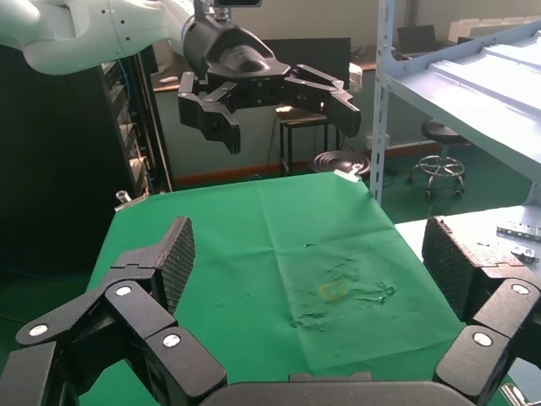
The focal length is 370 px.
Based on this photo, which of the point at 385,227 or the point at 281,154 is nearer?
the point at 385,227

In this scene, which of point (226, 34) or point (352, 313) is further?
point (352, 313)

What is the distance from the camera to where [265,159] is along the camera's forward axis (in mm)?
2747

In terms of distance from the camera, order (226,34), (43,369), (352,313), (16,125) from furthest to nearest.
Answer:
(16,125) > (352,313) > (226,34) > (43,369)

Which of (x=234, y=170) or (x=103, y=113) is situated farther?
(x=234, y=170)

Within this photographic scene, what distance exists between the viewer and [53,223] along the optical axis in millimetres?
1843

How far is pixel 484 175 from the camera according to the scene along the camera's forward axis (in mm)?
2751

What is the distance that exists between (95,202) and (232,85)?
1692 millimetres

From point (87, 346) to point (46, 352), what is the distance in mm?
13

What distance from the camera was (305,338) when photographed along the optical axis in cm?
54.6

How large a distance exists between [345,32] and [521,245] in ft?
6.696

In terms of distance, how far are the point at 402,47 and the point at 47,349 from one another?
2.765 m

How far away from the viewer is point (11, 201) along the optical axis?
5.786 feet

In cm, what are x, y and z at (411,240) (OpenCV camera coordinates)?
(33.2, 8.9, 85.0)

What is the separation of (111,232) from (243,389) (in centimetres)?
81.1

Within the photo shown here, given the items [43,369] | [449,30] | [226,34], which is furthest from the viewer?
[449,30]

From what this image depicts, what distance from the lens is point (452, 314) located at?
56.6 centimetres

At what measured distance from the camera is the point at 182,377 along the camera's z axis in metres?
0.074

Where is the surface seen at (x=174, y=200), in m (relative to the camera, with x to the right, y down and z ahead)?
(-0.230, -0.007, 0.903)

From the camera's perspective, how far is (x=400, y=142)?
300.6cm

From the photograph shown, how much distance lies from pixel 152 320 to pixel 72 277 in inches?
86.44

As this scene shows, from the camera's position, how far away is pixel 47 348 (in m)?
0.084

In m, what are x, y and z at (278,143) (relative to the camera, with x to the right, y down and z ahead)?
(0.062, -0.432, 2.688)
